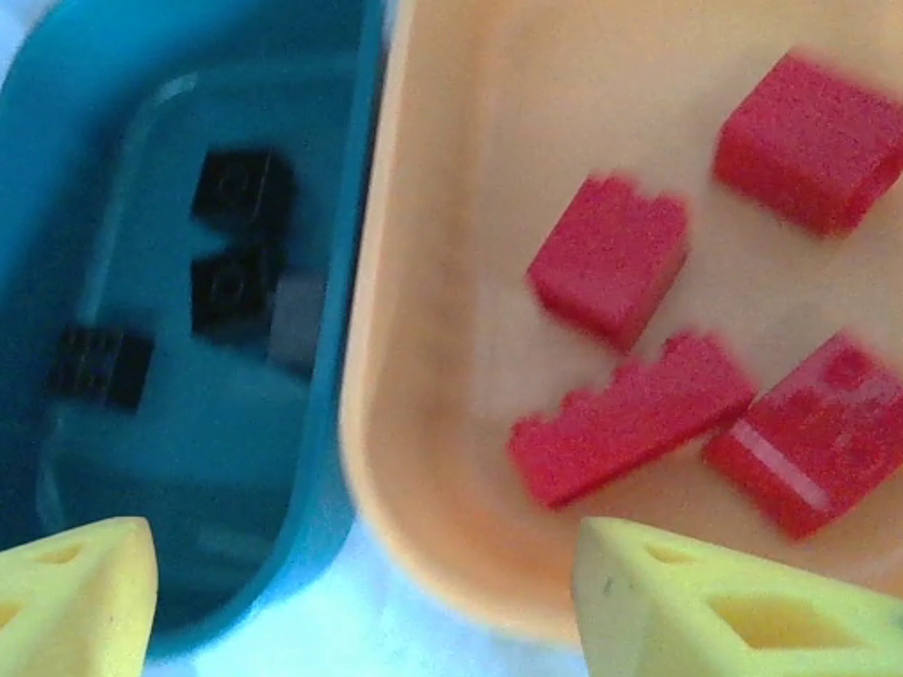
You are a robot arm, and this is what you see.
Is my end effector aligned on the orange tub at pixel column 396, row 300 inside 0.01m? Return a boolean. False
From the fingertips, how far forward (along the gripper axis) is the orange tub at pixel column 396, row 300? 0.110m from the fingertips.
